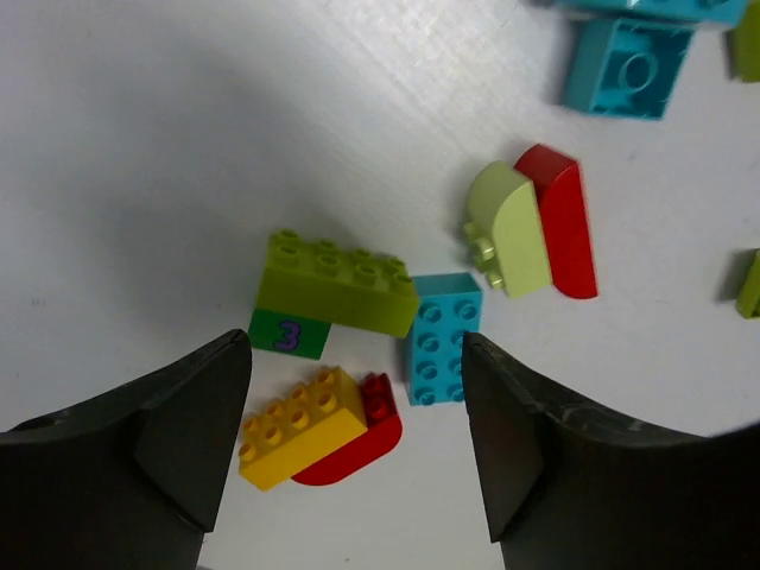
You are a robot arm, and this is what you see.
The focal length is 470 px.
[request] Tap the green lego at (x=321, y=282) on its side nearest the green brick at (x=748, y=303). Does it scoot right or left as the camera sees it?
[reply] Left
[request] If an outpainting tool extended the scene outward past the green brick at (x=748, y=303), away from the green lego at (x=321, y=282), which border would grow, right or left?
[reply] Right
